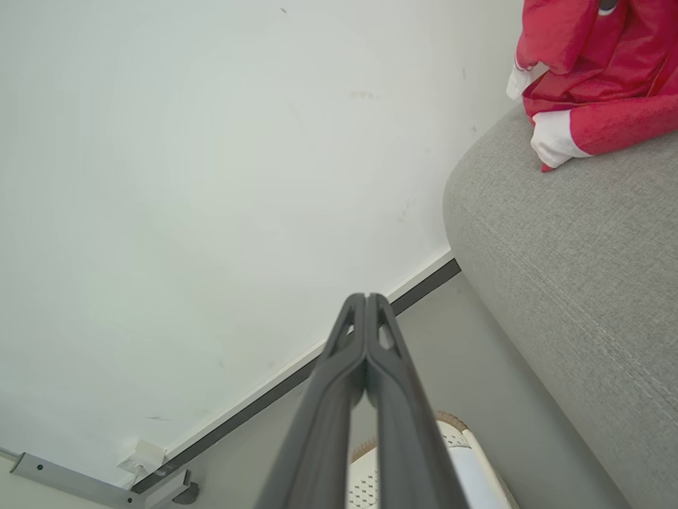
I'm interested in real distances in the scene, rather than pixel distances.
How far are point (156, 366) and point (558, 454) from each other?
2.805 feet

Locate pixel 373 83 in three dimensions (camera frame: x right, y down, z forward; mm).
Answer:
(58, -285, 593)

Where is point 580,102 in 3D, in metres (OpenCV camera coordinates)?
(0.183, -0.116, 0.250)

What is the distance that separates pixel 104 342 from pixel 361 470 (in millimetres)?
669

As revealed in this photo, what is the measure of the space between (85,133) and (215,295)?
1.192 feet

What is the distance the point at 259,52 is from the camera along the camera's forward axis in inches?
22.23

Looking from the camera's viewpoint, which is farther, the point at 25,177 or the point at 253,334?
the point at 253,334

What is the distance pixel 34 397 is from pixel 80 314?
0.326 m

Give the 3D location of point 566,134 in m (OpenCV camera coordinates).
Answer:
(0.165, -0.088, 0.241)

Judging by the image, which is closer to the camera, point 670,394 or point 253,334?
point 670,394

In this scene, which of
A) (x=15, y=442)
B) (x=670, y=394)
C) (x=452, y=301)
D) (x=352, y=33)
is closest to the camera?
(x=670, y=394)

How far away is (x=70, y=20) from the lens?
0.528m

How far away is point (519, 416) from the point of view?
482 millimetres

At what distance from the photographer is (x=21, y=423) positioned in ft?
2.950

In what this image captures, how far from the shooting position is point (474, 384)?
0.572 meters

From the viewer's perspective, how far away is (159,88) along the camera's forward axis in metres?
0.579

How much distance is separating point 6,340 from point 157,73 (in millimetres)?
688

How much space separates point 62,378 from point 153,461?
1.109 feet

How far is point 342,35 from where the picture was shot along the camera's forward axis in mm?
559

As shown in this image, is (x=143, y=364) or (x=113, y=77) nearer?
(x=113, y=77)

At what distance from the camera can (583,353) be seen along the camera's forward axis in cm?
19.8

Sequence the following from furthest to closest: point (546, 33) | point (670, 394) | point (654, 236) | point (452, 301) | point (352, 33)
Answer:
1. point (452, 301)
2. point (352, 33)
3. point (546, 33)
4. point (654, 236)
5. point (670, 394)

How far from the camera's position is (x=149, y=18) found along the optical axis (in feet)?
1.755
